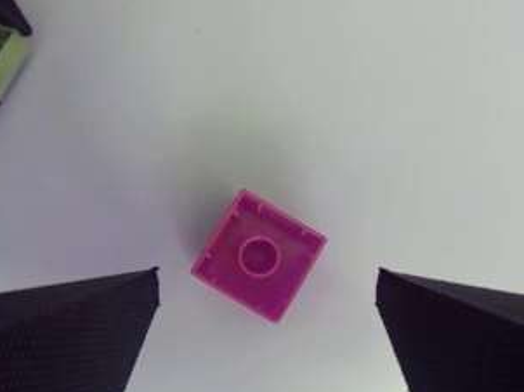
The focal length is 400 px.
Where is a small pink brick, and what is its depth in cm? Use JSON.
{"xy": [259, 255], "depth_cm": 12.3}
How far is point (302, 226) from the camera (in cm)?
12.1
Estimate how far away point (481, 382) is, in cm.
6.1
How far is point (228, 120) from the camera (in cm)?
15.1
